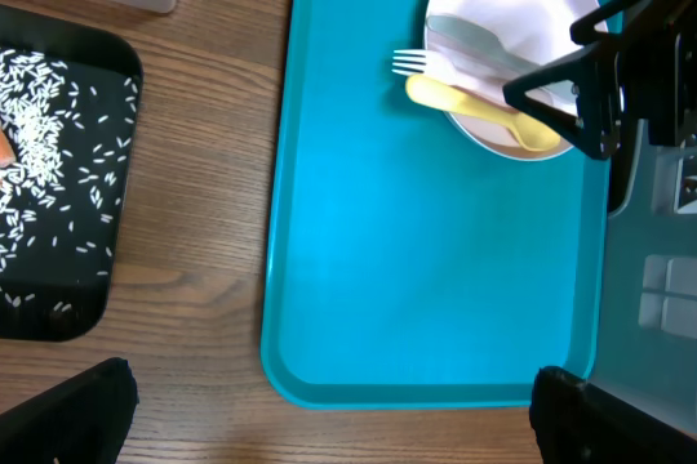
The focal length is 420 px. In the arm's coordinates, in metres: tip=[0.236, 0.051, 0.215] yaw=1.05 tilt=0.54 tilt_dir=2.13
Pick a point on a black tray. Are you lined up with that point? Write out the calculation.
Black tray: at (53, 272)
Where the gripper would land: (251, 281)
Error right in the image ≈ -0.129 m
Error up in the image ≈ 0.008 m
Image right, in the arm's axes = (cos(yaw), sin(yaw)) = (cos(1.05), sin(1.05)) = (0.498, 0.867)
Image up, in the arm's axes = (-sin(yaw), cos(yaw)) = (-0.867, 0.498)
Move = error right × image right + error up × image up = -0.129 × (0.498, 0.867) + 0.008 × (-0.867, 0.498) = (-0.071, -0.108) m
Target = tip + move = (0.236, 0.051) + (-0.071, -0.108) = (0.165, -0.057) m
Distance to move = √((-0.071)² + (-0.108)²) = 0.129 m
Lined up (within 0.02 m)? 0.129 ≥ 0.02, so no
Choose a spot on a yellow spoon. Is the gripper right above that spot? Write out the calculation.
Yellow spoon: at (431, 94)
Where the gripper would land: (251, 281)
Error right in the image ≈ 0.125 m
Error up in the image ≈ 0.138 m
Image right, in the arm's axes = (cos(yaw), sin(yaw)) = (cos(1.05), sin(1.05)) = (0.498, 0.867)
Image up, in the arm's axes = (-sin(yaw), cos(yaw)) = (-0.867, 0.498)
Move = error right × image right + error up × image up = 0.125 × (0.498, 0.867) + 0.138 × (-0.867, 0.498) = (-0.057, 0.177) m
Target = tip + move = (0.236, 0.051) + (-0.057, 0.177) = (0.179, 0.228) m
Distance to move = √((-0.057)² + 0.177²) = 0.186 m
Lined up (within 0.02 m)? 0.186 ≥ 0.02, so no
